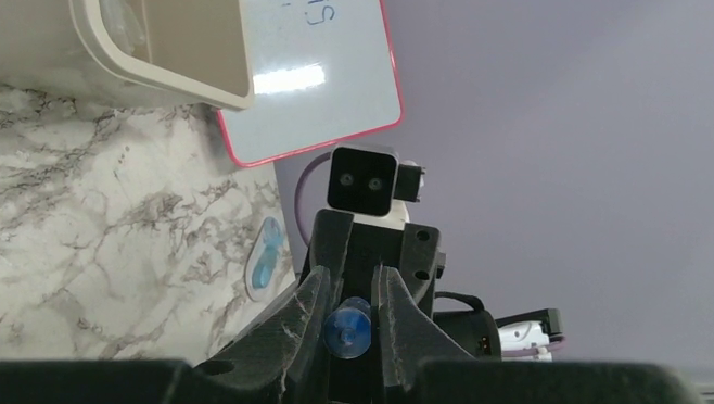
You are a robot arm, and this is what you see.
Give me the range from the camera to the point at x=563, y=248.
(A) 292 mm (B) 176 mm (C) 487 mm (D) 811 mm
D
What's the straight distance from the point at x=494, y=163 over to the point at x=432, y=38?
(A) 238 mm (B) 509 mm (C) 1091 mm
A
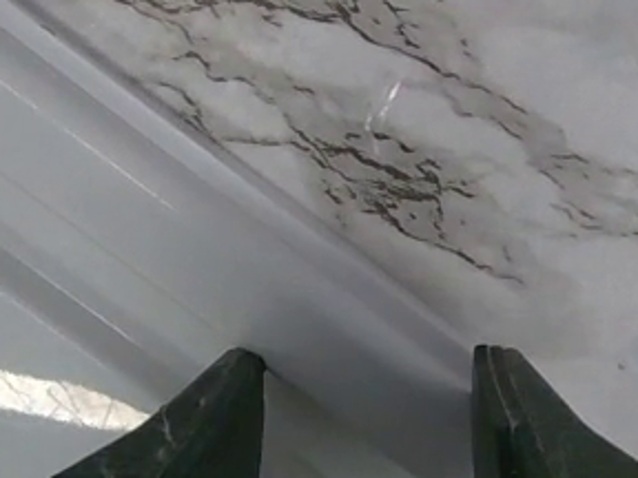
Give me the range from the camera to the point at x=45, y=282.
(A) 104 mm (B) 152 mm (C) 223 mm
B
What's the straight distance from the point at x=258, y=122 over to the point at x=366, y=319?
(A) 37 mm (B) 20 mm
A
